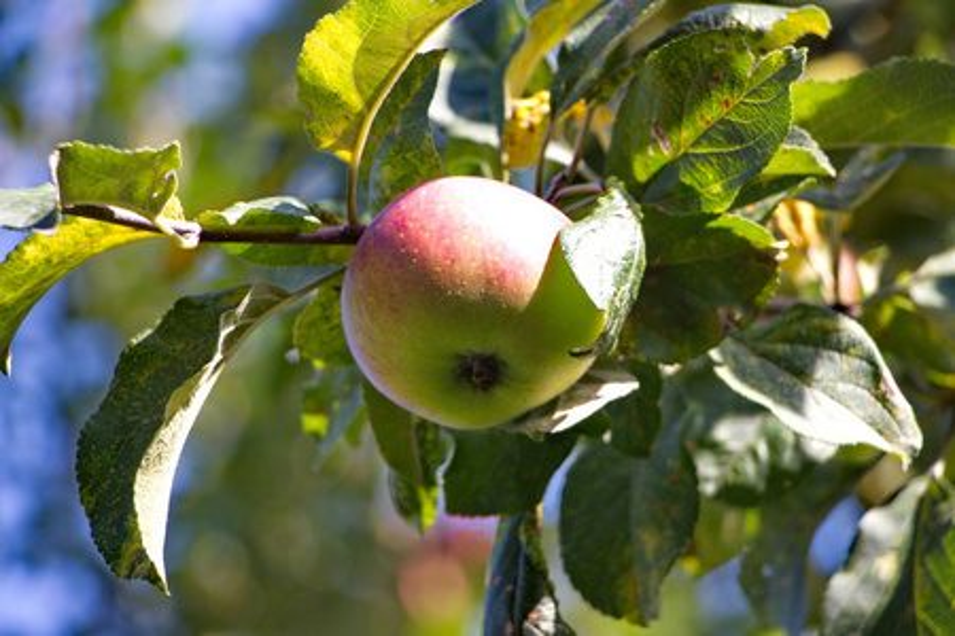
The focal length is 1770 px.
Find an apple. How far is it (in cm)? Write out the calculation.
Position in the image: (467, 304)
Endpoints: (380, 213), (557, 395)
Size in the image = √((557 − 380)² + (395 − 213)²) = 254 px
Actual size ≈ 6.6 cm
Depth = focal length × actual size / size in the image = 1770 × 6.6 / 254 = 46.0 cm
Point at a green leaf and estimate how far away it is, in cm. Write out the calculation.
Position in the image: (158, 422)
Endpoints: (100, 552), (217, 293)
Size in the image = √((217 − 100)² + (552 − 293)²) = 284 px
Actual size ≈ 7.4 cm
Depth = focal length × actual size / size in the image = 1770 × 7.4 / 284 = 46.1 cm
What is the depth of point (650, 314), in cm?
50.7
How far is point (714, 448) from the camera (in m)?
0.637
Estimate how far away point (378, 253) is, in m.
0.463
